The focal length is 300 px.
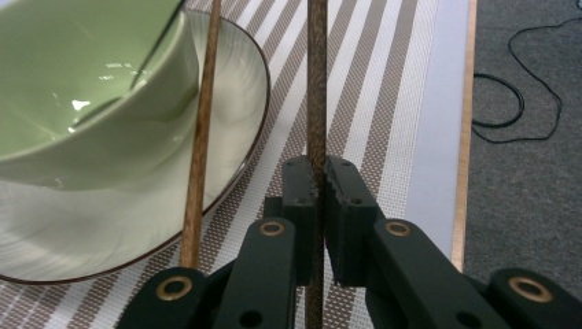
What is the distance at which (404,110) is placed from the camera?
0.583 ft

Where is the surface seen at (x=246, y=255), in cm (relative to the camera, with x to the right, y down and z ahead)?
(-0.9, 1.9, 6.1)

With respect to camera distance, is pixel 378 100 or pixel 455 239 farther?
pixel 378 100

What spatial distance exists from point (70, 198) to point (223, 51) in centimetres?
12.8

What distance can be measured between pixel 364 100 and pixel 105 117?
5.51 inches

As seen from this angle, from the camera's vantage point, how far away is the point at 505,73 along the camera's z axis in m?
0.99

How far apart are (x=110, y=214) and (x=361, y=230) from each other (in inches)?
5.61

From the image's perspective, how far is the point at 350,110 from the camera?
183 mm

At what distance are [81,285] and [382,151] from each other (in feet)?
0.56

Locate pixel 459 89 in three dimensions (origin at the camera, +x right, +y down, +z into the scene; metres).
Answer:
(0.103, -0.045, 0.181)

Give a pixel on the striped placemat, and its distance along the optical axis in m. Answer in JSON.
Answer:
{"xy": [383, 103], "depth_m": 0.182}

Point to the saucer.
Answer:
(234,158)

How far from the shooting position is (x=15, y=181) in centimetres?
11.5

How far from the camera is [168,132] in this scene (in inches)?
5.41

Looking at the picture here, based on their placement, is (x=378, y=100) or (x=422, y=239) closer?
(x=422, y=239)

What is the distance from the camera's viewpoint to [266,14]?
0.24 metres

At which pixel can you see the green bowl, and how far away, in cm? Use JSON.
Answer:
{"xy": [83, 88], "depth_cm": 18.4}

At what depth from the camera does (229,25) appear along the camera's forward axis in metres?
0.19

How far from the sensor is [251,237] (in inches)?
2.64

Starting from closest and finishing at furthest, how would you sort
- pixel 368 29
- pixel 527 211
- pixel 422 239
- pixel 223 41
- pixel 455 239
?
pixel 422 239 < pixel 455 239 < pixel 223 41 < pixel 368 29 < pixel 527 211
